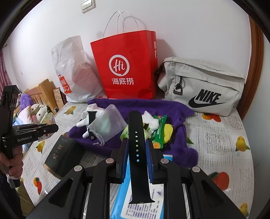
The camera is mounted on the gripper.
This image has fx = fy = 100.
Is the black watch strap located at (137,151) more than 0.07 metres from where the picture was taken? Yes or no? yes
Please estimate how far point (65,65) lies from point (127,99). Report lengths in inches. 12.3 inches
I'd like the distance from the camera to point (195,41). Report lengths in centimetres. 29.2 centimetres
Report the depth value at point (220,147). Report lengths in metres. 0.223 metres
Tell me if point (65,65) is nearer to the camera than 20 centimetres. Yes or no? no
